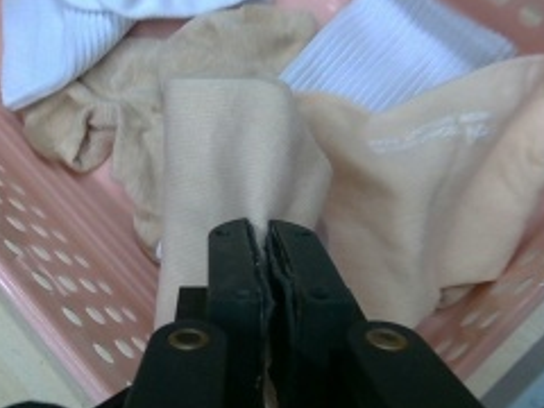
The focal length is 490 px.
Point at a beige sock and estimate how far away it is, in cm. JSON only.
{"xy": [443, 162], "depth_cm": 15.7}
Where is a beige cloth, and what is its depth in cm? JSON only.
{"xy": [245, 166], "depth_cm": 12.7}
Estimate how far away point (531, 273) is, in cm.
16.0
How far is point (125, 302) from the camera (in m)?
0.201
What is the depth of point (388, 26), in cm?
20.7
